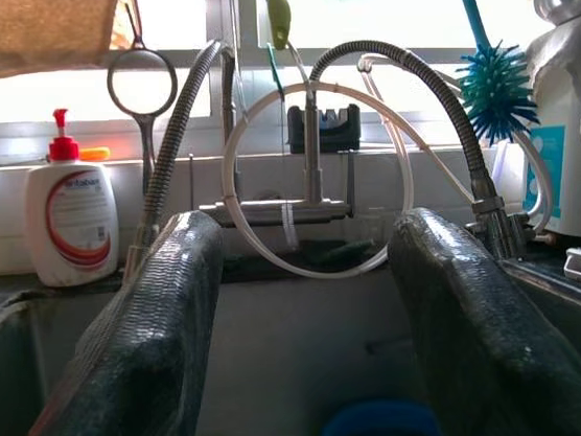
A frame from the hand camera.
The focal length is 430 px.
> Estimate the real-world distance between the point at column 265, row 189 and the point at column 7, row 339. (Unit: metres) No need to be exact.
0.31 m
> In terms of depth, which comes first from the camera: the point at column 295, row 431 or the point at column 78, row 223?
The point at column 78, row 223
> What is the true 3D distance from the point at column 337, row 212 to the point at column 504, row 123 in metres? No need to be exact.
0.19 m
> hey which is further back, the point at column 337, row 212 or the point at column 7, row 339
The point at column 337, row 212
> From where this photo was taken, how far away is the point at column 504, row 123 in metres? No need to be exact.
0.36 m
